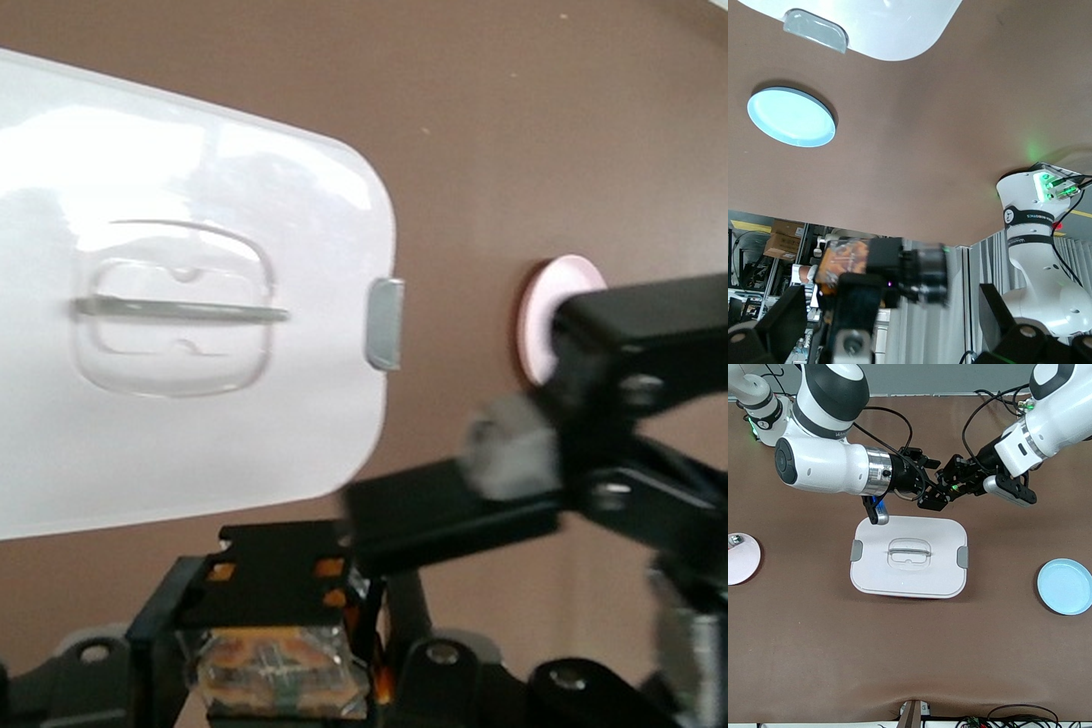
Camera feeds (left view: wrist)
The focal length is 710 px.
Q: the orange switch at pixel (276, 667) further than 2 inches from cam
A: yes
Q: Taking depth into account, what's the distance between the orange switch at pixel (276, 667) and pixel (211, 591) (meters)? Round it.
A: Looks like 0.02 meters.
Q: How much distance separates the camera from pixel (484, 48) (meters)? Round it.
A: Somewhere near 0.76 meters.
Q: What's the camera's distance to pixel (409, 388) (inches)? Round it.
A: It's roughly 29 inches from the lens.
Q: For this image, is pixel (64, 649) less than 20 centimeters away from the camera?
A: yes
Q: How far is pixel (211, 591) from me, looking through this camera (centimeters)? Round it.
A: Approximately 13 centimeters.
